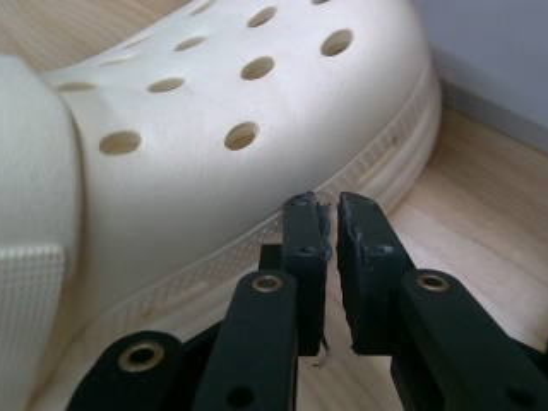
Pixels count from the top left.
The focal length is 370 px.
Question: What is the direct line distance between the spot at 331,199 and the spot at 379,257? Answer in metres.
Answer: 0.039 metres

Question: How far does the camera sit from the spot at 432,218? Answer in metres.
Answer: 0.134 metres

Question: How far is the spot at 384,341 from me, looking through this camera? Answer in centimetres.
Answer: 7.5 centimetres

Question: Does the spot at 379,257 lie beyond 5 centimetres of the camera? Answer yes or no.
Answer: yes

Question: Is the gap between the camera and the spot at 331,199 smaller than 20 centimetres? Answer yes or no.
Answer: yes

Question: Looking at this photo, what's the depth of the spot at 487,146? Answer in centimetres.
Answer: 14.0 centimetres

